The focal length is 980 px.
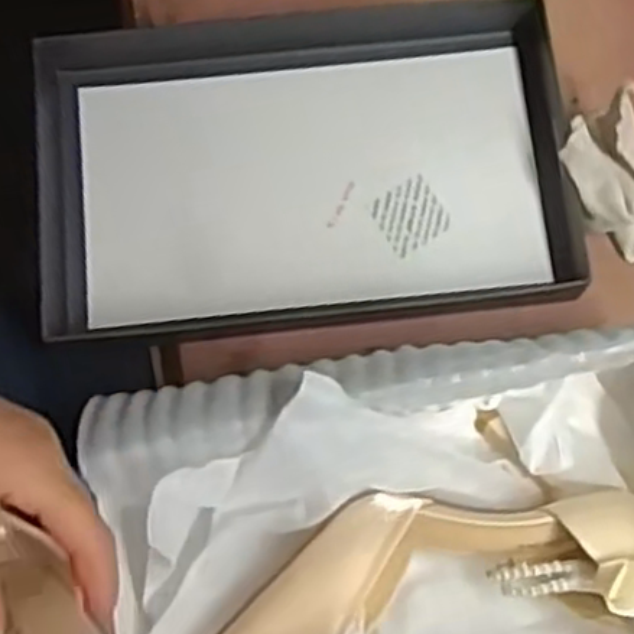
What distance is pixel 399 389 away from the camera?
18.54 inches

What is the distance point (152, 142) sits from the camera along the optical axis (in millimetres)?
609

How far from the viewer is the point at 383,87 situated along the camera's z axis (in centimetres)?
61.1

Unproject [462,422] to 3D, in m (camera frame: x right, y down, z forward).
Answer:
(0.080, 0.058, 0.531)

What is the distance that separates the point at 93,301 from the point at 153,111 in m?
0.127

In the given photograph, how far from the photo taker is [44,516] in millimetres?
385

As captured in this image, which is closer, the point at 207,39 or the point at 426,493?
the point at 426,493

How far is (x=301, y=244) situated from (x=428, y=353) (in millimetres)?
132

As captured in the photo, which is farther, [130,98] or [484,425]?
[130,98]

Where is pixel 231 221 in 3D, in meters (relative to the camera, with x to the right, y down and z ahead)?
(-0.050, -0.057, 0.591)

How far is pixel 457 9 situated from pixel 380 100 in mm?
72

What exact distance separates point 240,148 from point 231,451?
21.6 centimetres

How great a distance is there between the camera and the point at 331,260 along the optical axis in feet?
1.901

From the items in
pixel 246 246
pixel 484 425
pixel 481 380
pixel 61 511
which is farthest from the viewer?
pixel 246 246

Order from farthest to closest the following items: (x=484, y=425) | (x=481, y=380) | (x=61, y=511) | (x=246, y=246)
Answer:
(x=246, y=246) > (x=484, y=425) > (x=481, y=380) > (x=61, y=511)

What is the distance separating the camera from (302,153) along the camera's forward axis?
60.2 centimetres

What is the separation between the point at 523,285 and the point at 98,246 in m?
0.249

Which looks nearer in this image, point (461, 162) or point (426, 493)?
point (426, 493)

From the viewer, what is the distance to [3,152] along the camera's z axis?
1.308 m

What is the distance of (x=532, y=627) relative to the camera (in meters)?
0.498

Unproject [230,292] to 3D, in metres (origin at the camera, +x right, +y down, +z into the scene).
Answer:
(-0.050, -0.014, 0.575)

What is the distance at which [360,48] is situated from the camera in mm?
607

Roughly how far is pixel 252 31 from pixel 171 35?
4.8 cm
